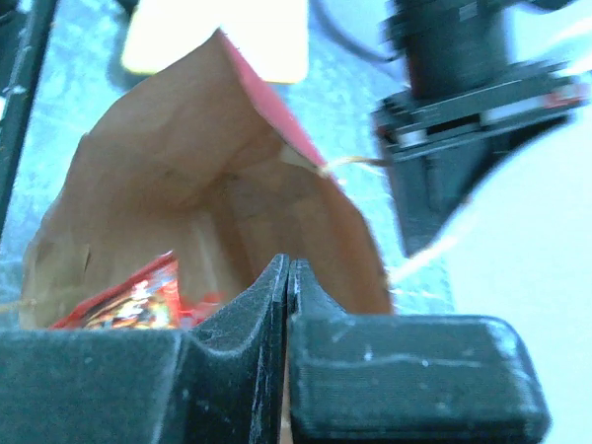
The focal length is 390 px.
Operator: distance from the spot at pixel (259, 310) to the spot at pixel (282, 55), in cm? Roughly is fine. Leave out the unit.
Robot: 45
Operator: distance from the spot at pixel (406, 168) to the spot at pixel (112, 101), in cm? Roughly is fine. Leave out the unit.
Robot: 37
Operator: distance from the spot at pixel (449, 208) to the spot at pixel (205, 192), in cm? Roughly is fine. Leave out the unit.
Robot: 29
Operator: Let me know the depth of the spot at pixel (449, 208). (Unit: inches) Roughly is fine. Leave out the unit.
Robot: 9
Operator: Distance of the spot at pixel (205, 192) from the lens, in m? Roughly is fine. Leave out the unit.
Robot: 0.45
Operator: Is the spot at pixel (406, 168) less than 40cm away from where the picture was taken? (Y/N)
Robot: Y.
